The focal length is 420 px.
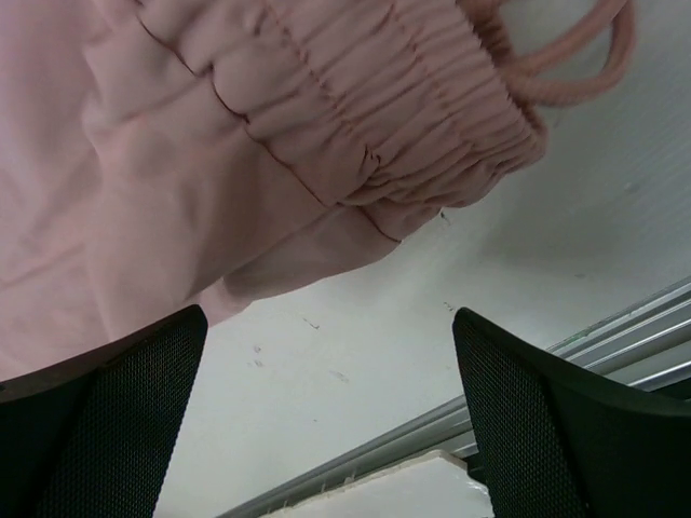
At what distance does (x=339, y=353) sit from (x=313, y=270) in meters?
0.114

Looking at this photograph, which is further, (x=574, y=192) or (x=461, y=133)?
(x=574, y=192)

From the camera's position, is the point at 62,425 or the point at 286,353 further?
the point at 286,353

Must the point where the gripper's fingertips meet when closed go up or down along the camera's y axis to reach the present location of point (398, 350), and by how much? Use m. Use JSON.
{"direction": "down", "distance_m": 0.028}

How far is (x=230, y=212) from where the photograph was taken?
0.117 m

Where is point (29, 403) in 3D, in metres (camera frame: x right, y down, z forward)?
(-0.051, 0.022, 0.067)

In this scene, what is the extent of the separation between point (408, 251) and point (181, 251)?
3.58 inches

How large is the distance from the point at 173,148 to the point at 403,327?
0.449 ft

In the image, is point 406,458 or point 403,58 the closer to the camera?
point 403,58

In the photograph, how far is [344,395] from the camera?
0.876 feet

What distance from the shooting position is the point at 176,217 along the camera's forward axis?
117 millimetres

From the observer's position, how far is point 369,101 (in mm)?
99

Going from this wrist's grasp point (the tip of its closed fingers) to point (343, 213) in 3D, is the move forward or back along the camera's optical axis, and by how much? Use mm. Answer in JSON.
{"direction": "back", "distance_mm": 28}

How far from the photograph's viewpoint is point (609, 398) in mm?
71

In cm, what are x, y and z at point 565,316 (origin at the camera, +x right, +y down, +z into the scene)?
(9.4, 2.2, 18.0)

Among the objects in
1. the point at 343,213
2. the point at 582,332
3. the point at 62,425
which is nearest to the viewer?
the point at 62,425

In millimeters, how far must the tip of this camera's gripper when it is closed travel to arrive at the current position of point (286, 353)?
109

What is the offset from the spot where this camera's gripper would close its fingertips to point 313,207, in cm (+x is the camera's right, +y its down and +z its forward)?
(-0.3, -3.3, -3.1)

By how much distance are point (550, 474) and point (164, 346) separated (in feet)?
0.320

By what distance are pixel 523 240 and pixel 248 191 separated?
10.3 centimetres

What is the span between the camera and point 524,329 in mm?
191

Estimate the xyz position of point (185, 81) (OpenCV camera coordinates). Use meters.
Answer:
(-0.040, -0.046, 0.104)

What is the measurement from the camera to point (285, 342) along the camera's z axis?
241 mm

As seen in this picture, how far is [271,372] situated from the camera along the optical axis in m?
0.269

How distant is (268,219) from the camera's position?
0.121 meters

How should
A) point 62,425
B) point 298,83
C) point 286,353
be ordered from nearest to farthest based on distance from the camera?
1. point 62,425
2. point 298,83
3. point 286,353

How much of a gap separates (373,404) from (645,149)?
0.200 meters
